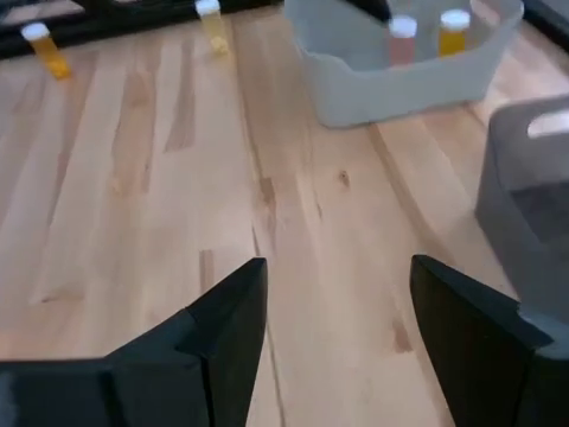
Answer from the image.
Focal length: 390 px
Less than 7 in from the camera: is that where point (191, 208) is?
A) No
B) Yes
A) No
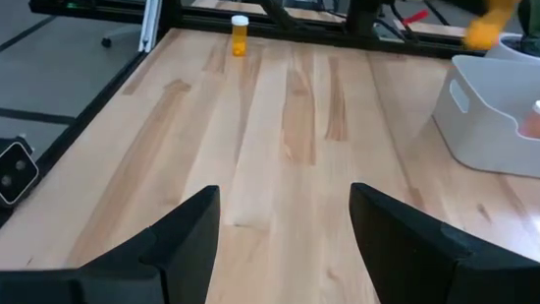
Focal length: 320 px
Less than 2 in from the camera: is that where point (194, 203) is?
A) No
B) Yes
A) No
